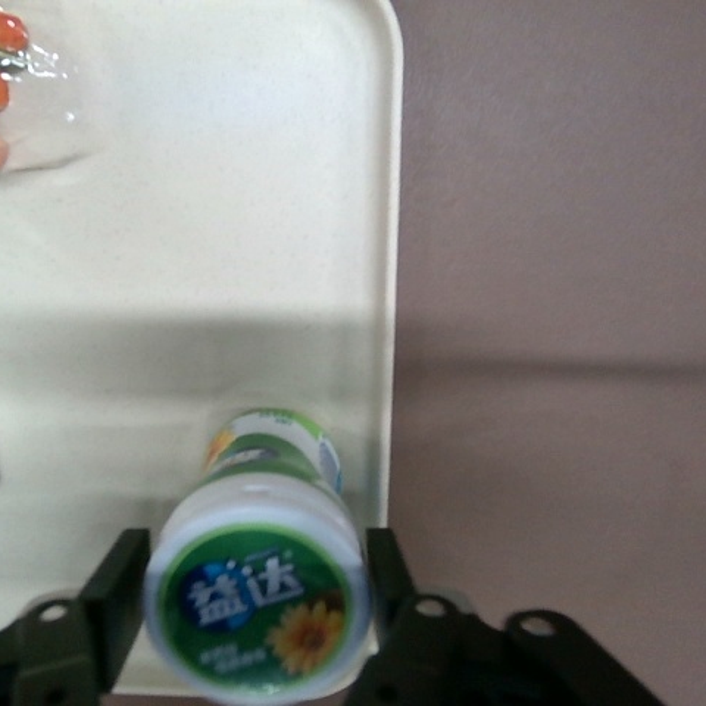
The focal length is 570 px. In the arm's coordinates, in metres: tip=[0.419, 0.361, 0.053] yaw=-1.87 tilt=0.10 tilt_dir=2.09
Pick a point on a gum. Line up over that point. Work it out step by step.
Gum: pixel (258, 590)
Where the gripper would land: (262, 548)
Offset right in the image ≈ 0.003 m
Offset up in the image ≈ 0.005 m, after correcting for the viewing angle (in raw pixels, the point is below the landing spot)
Image right, in the arm's axes = (cos(yaw), sin(yaw)) = (cos(-1.87), sin(-1.87)) = (-0.295, -0.956)
Image up, in the arm's axes = (-sin(yaw), cos(yaw)) = (0.956, -0.295)
Move = offset right * image right + offset up * image up = 0.003 * (-0.295, -0.956) + 0.005 * (0.956, -0.295) = (0.004, -0.004) m
New position = tip + move = (0.419, 0.361) + (0.004, -0.004) = (0.423, 0.357) m
Distance to move = sqrt(0.004^2 + (-0.004)^2) = 0.006 m
Already lined up (within 0.02 m)? 0.006 < 0.02, so yes
